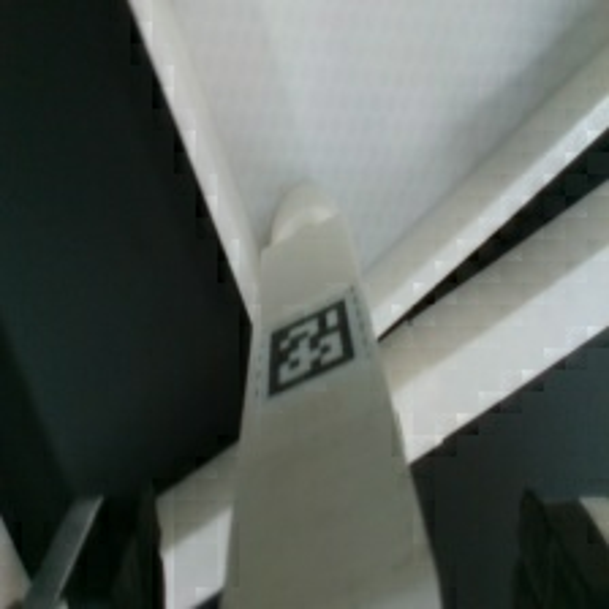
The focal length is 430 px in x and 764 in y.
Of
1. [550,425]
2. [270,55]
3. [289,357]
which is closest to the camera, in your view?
[289,357]

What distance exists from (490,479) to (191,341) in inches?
6.22

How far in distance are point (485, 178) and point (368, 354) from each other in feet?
0.388

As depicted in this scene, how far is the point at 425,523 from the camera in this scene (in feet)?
0.750

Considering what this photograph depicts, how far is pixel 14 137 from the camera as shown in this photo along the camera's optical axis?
0.574ft

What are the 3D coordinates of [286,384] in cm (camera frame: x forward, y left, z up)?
(9.6, 0.5, -1.1)

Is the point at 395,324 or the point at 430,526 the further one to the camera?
the point at 430,526

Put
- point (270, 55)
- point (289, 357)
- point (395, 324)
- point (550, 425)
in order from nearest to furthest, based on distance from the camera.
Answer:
point (289, 357), point (270, 55), point (395, 324), point (550, 425)

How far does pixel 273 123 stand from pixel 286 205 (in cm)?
2.0

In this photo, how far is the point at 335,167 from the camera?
18.5 centimetres

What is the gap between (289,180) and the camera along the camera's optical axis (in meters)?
0.185

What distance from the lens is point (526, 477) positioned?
22.7 centimetres

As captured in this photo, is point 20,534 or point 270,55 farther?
point 20,534

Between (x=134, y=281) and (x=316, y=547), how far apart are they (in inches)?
5.91

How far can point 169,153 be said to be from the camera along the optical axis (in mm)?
182

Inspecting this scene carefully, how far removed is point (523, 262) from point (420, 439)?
0.193 feet

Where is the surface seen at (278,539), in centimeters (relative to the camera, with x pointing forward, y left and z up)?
(6.9, 0.5, -2.2)

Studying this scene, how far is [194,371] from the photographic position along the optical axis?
7.95 inches

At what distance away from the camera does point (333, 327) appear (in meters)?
0.105

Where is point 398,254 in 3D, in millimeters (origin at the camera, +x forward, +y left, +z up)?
(193, -40, 11)

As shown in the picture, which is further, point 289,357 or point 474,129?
point 474,129

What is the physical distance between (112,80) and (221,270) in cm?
6.1

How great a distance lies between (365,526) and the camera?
6.6 centimetres
